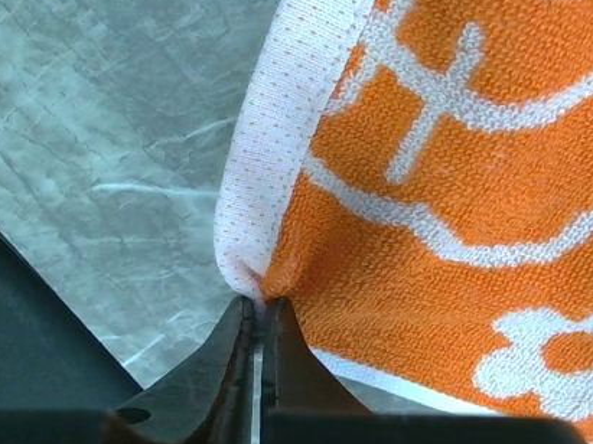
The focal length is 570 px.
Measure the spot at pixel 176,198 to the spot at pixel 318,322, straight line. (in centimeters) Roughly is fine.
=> 5 cm
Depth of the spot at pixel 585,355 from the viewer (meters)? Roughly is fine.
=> 0.15 m
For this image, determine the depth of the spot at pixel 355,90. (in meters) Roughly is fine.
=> 0.12 m
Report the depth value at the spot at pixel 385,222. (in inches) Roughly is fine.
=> 5 in
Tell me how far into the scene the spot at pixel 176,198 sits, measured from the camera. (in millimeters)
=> 135 mm
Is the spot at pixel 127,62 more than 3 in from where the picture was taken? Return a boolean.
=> true
